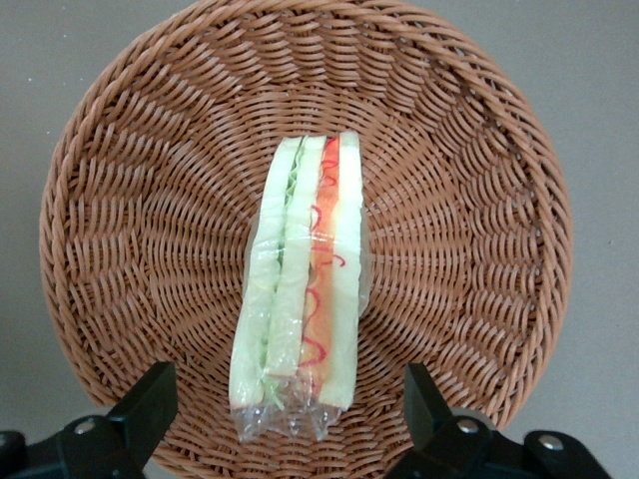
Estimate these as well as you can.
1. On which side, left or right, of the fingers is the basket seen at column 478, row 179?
My answer: right.
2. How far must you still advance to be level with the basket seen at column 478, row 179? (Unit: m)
Around 0.077 m forward.
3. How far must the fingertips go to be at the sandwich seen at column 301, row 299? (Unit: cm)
It's 3.1 cm.
